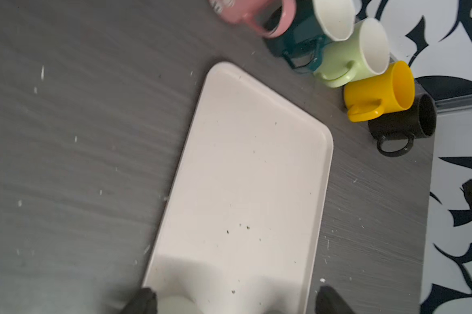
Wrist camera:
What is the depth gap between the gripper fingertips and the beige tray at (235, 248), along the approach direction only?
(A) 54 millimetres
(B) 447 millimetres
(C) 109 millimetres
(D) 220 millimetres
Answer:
(D)
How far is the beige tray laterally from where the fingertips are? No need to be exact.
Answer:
Right by 7 millimetres.
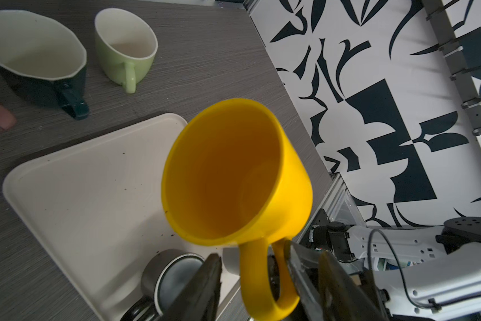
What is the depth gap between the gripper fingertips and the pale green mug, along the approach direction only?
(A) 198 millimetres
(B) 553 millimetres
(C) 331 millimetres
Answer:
(C)
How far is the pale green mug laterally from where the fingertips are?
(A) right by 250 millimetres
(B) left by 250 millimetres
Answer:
(B)
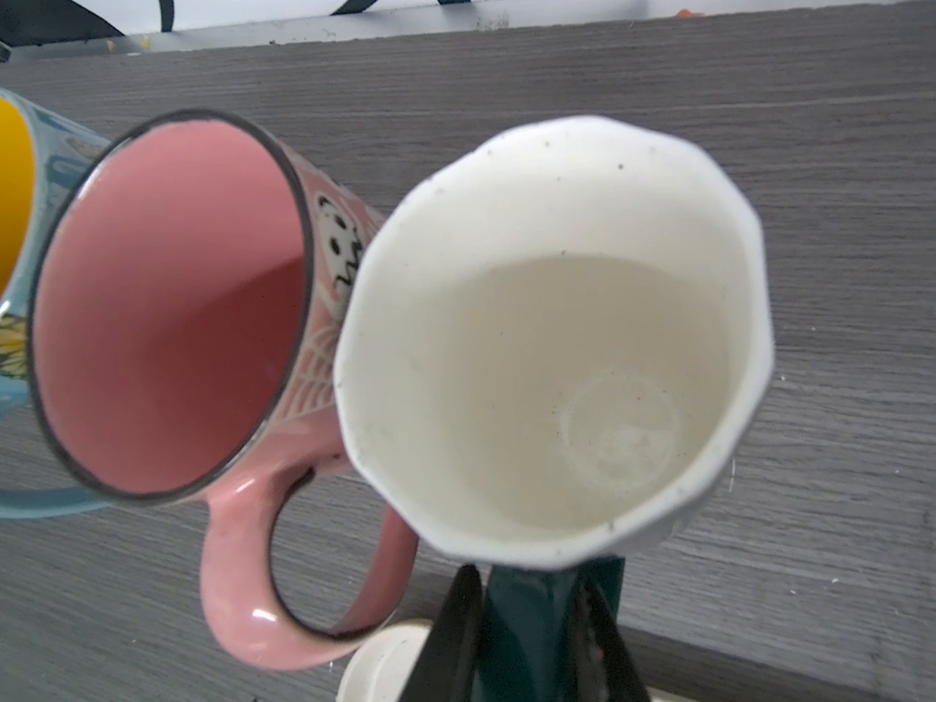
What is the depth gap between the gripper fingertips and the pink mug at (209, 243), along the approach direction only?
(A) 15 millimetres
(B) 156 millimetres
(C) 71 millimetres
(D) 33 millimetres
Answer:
(C)
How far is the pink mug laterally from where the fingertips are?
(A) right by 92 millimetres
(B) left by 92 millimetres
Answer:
(B)
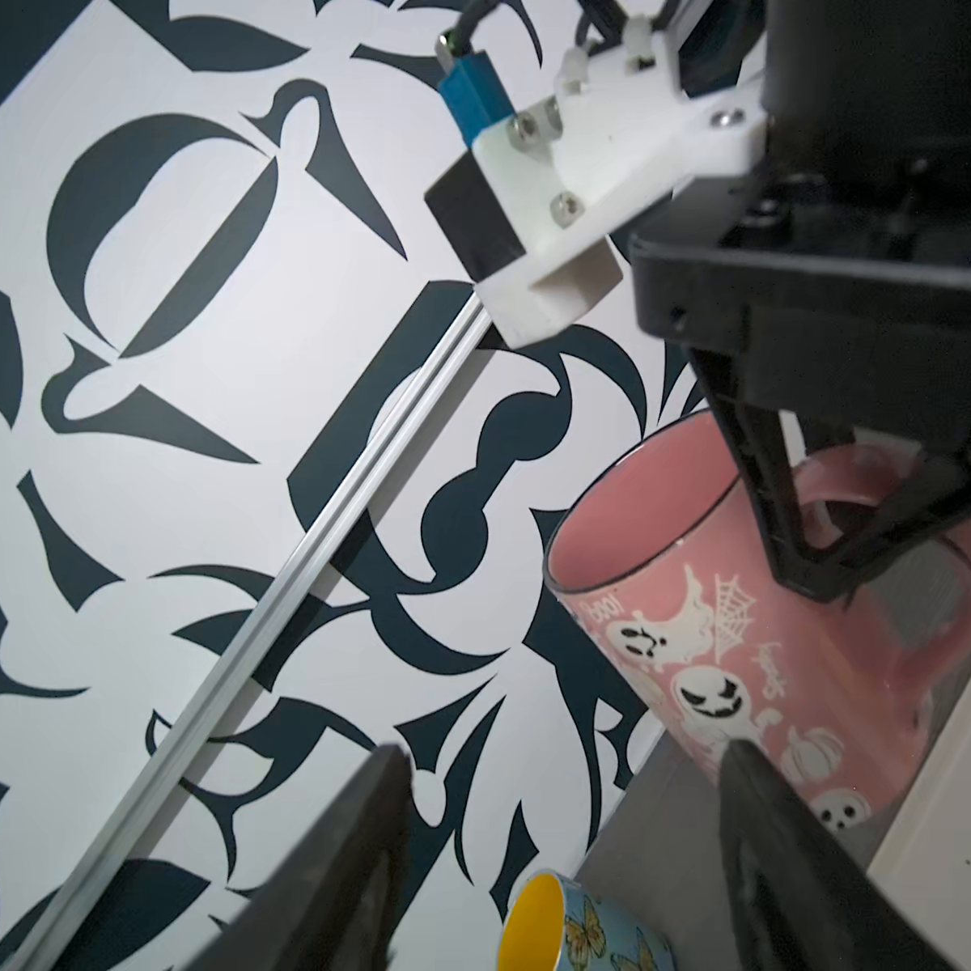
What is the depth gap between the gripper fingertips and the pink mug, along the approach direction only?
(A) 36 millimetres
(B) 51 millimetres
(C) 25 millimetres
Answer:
(B)
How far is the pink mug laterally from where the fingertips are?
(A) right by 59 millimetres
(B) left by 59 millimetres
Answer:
(A)
